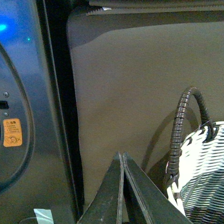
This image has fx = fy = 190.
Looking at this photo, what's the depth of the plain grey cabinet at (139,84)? 11.9 inches
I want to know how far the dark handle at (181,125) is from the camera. 8.3 inches
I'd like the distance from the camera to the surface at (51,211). 17.5 inches
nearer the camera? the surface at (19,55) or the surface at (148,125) The surface at (19,55)
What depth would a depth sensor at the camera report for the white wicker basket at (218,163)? 15.1 inches
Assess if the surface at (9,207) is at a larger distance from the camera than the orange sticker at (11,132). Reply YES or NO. YES
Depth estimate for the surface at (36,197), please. 16.4 inches
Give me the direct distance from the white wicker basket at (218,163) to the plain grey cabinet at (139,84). 9.5 inches
